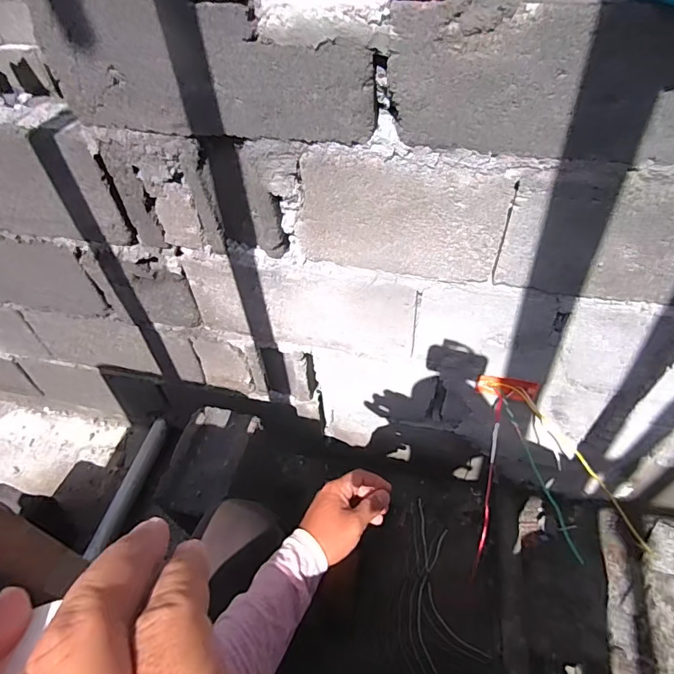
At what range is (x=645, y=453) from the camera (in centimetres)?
87.1

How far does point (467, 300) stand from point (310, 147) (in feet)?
1.067

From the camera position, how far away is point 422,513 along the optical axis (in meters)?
1.081

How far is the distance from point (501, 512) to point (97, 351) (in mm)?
1001

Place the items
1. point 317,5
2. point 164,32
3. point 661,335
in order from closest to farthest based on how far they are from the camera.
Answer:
point 317,5 → point 164,32 → point 661,335

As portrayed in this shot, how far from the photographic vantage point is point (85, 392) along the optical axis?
4.090 feet

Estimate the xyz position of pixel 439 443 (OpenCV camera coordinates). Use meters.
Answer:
(0.230, 0.239, 1.006)

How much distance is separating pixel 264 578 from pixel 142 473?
81.7 centimetres

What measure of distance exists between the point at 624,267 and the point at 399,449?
0.655m

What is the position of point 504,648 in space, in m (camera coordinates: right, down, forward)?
(0.323, 0.599, 0.879)

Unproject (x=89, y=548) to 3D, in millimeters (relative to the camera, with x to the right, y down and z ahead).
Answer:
(-550, 469, 1028)

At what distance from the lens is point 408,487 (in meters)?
1.124

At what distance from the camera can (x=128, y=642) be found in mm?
118

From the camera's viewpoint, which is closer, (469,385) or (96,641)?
(96,641)

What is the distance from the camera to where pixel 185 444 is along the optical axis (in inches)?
31.76

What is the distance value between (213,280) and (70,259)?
0.908 feet

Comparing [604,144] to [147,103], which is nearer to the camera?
[604,144]

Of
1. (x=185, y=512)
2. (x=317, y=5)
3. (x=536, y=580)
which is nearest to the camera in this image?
(x=317, y=5)

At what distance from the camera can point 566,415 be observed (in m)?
0.834

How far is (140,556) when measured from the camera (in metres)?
0.141

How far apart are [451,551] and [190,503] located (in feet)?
1.967

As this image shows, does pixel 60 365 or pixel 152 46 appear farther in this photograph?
pixel 60 365

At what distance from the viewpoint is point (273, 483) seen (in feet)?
3.337
